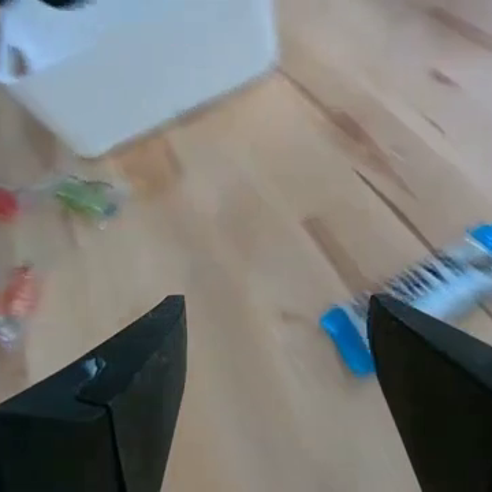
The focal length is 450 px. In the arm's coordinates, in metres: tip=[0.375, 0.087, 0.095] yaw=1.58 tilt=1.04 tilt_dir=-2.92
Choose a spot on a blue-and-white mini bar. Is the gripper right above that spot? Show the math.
Blue-and-white mini bar: pixel (429, 290)
Where the gripper would land: (354, 425)
Offset right in the picture ≈ 0.041 m
Offset up in the picture ≈ 0.052 m
Picture right, in the arm's axes = (cos(yaw), sin(yaw)) = (cos(1.58), sin(1.58)) = (-0.009, 1.000)
Picture up, in the arm's axes = (-sin(yaw), cos(yaw)) = (-1.000, -0.009)
Move = offset right × picture right + offset up × picture up = 0.041 × (-0.009, 1.000) + 0.052 × (-1.000, -0.009) = (-0.052, 0.041) m
New position = tip + move = (0.375, 0.087) + (-0.052, 0.041) = (0.323, 0.128) m
Length of the move = √((-0.052)² + 0.041²) = 0.066 m
Lined up (within 0.02 m)? 0.066 ≥ 0.02, so no
